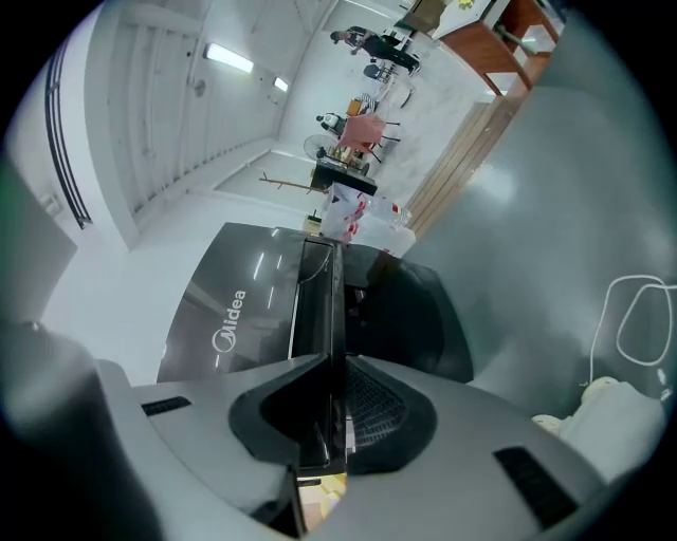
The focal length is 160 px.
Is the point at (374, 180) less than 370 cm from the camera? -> Yes
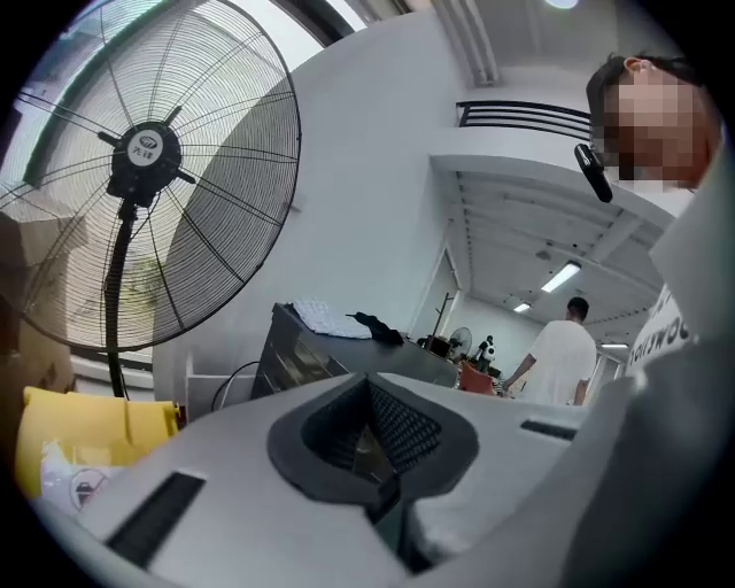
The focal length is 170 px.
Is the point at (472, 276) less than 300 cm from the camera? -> No
